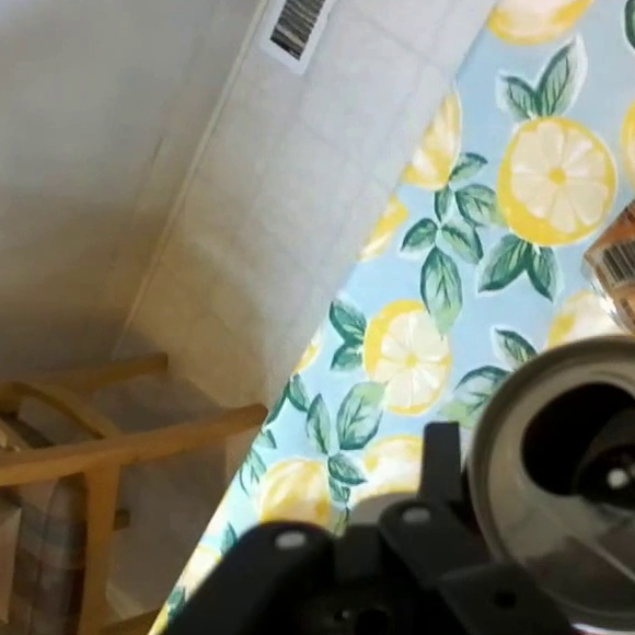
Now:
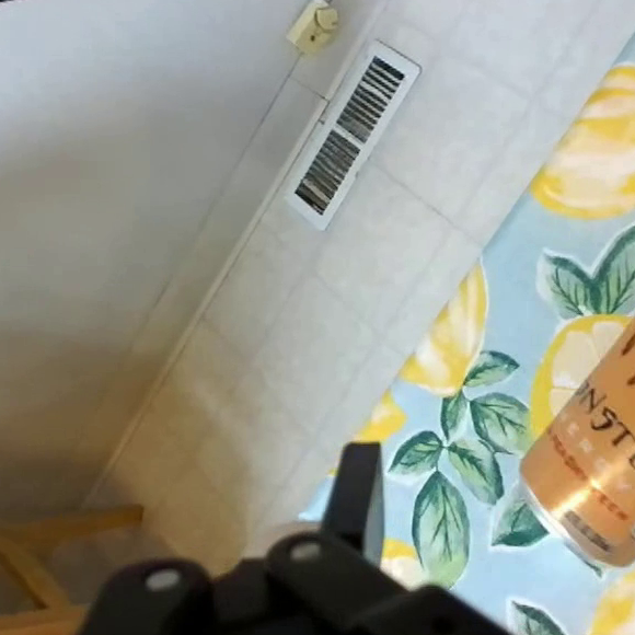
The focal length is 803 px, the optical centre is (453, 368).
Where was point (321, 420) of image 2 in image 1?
[321, 258]
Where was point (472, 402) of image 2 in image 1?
[456, 192]
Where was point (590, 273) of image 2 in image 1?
[534, 86]
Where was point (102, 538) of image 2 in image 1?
[134, 384]
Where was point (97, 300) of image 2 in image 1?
[98, 162]
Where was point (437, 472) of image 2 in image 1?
[435, 247]
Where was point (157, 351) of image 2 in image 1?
[159, 209]
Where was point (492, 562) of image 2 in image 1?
[478, 305]
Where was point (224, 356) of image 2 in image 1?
[223, 207]
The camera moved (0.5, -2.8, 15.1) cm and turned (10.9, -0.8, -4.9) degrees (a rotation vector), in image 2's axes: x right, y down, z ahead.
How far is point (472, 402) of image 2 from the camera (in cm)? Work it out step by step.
Match in image 1: (456, 192)
Lens distortion: small
Without the rotation = (456, 192) rotated by (-10.9, 0.8, 4.9) degrees = (475, 349)
Shift in y = 349 - 402 = -53 px
Pixels from centre = 349 - 368 = -19 px
Depth = (focal length * move down - pixels from centre * move ahead) / shift = (803 * (-2.8) - (-19) * 15.1) / (-53) = (-2248.4 - (-286.9)) / (-53) = -1961.5 / (-53) = 37.0 cm
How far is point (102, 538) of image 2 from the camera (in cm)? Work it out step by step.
Match in image 1: (134, 384)
Lens distortion: small
Without the rotation = (134, 384) rotated by (-10.9, 0.8, 4.9) degrees = (134, 511)
Shift in x = 134 - 102 = 32 px
Pixels from centre = 134 - 453 = -319 px
Depth = (focal length * move right - pixels from centre * move ahead) / shift = (803 * 0.5 - (-319) * 15.1) / 32 = (401.5 - (-4816.9)) / 32 = 5218.4 / 32 = 163.1 cm
